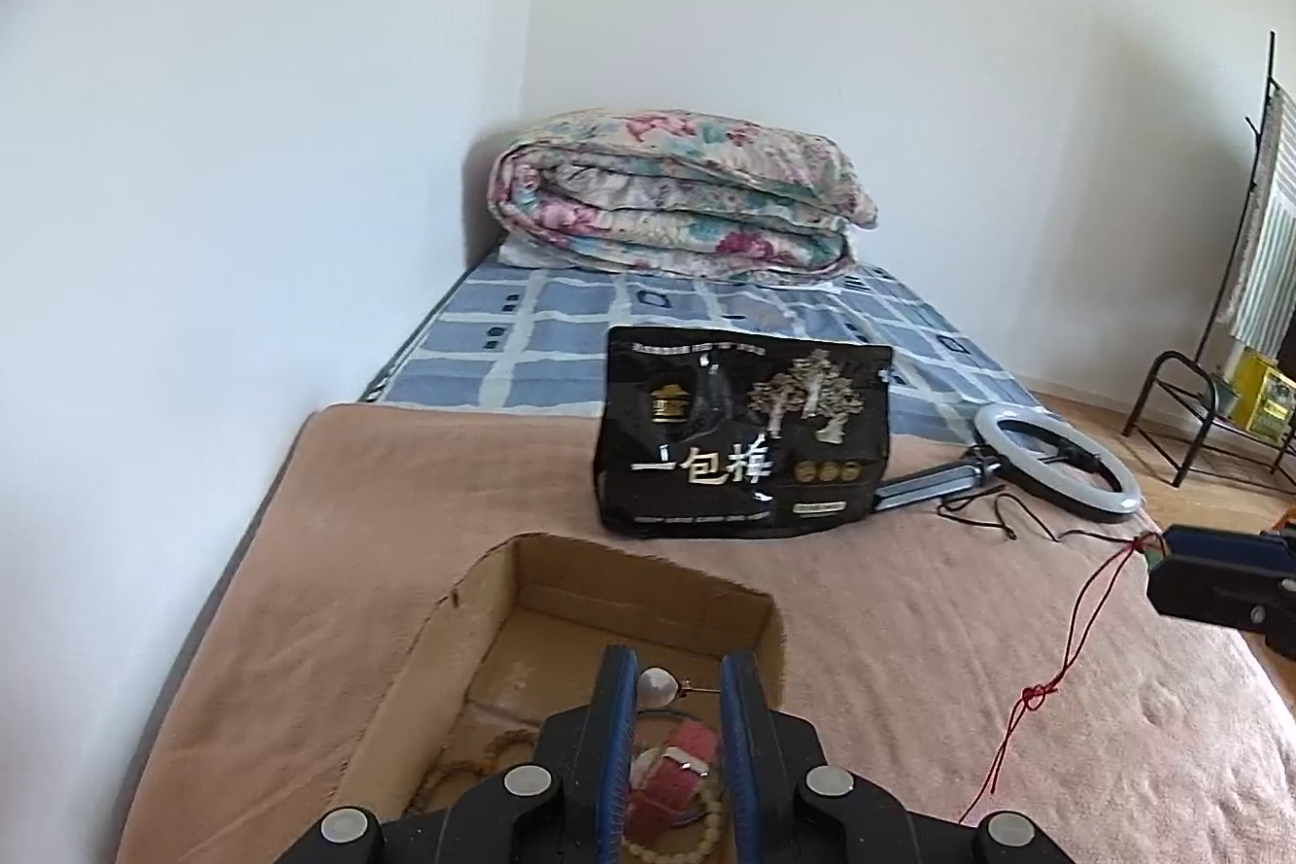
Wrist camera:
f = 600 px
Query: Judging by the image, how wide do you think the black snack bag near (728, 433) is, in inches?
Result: Something like 6in.
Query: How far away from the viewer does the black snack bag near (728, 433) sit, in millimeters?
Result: The black snack bag near (728, 433) sits about 443mm away.
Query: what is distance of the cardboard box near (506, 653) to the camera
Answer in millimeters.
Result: 342mm.
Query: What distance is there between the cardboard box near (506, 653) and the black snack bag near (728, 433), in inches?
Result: ~9in
